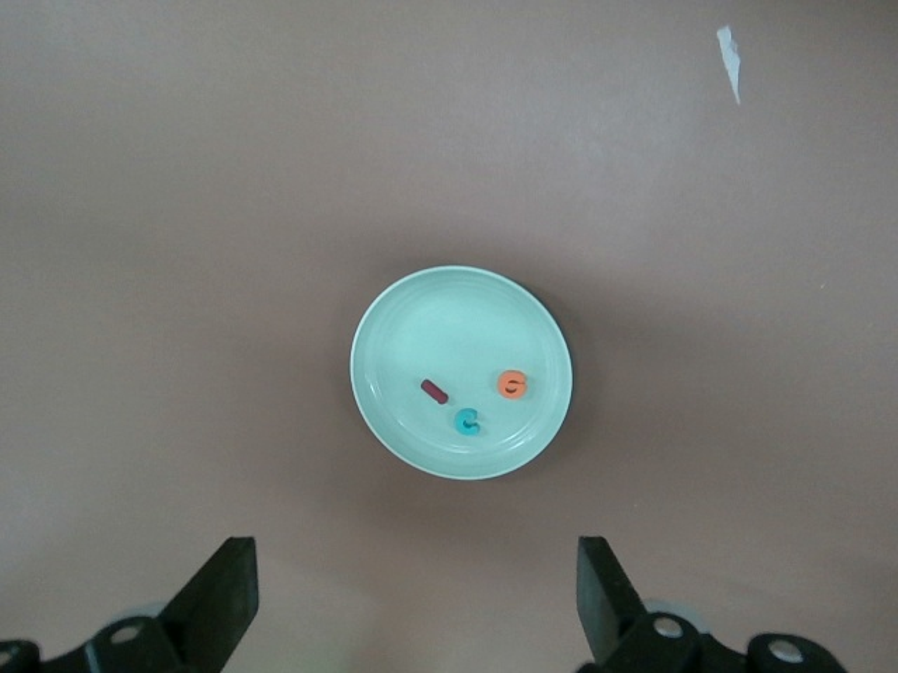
<question>Quick check: the green plate wider than 28 centimeters?</question>
<answer>nope</answer>
